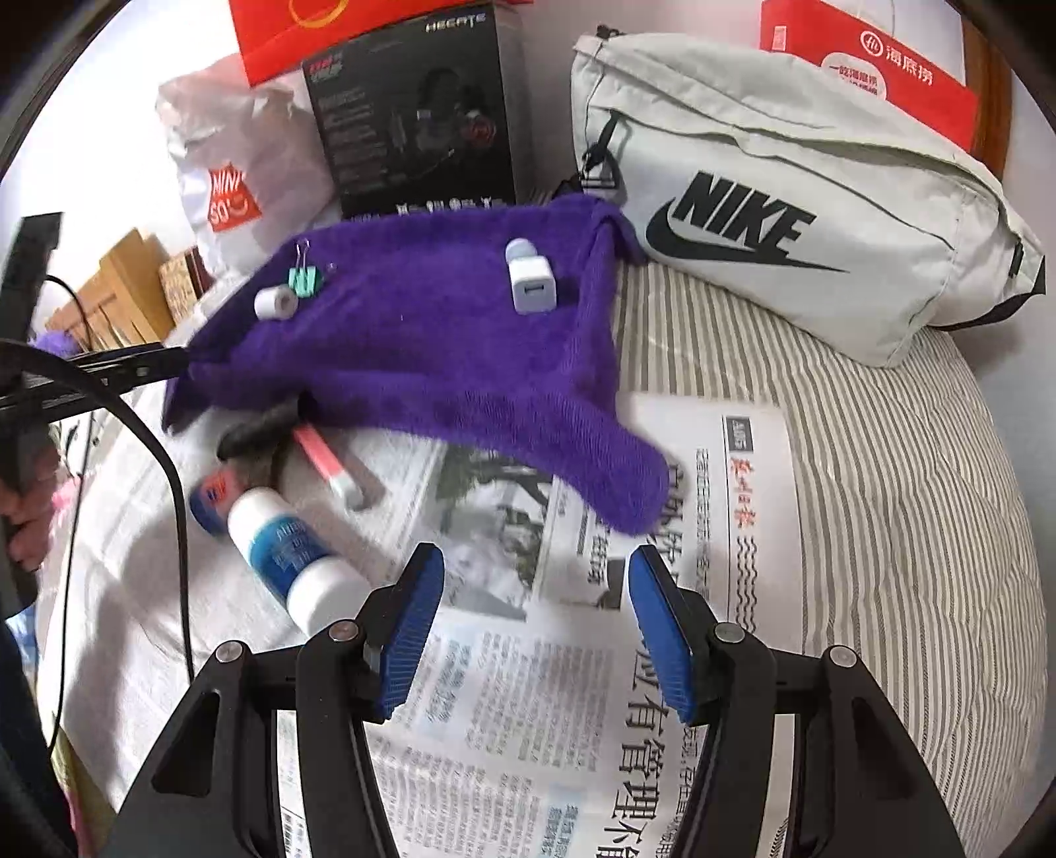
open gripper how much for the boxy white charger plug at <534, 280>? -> About 1.0 in
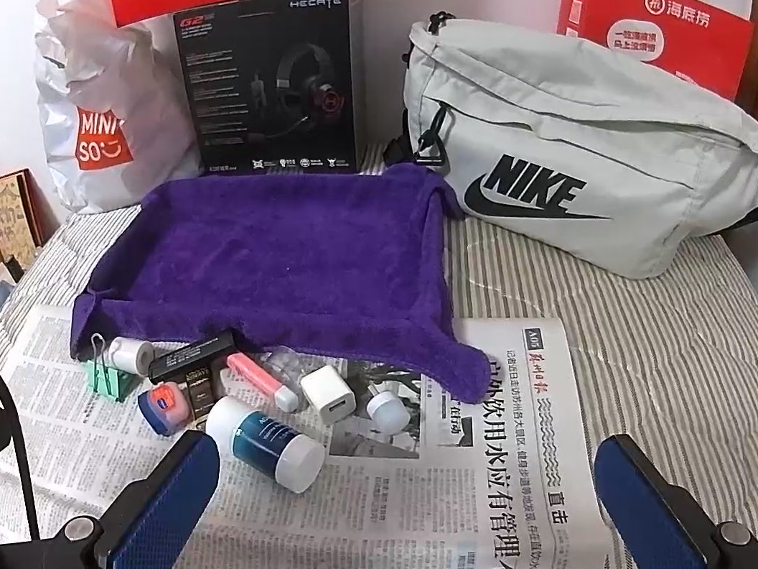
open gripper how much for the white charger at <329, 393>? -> About 1.1 in
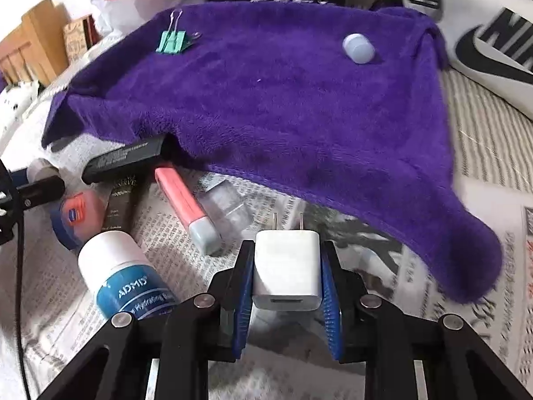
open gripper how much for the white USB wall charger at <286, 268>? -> About 1.0 in
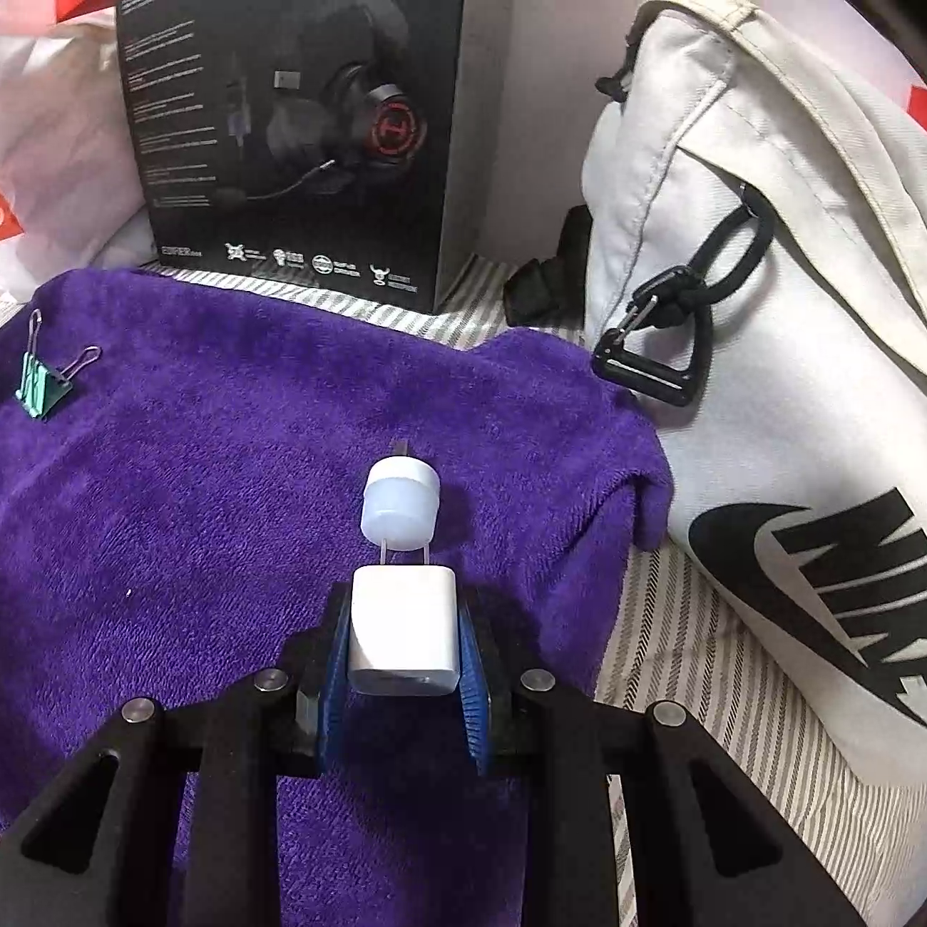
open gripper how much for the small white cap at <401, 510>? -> About 0.9 in
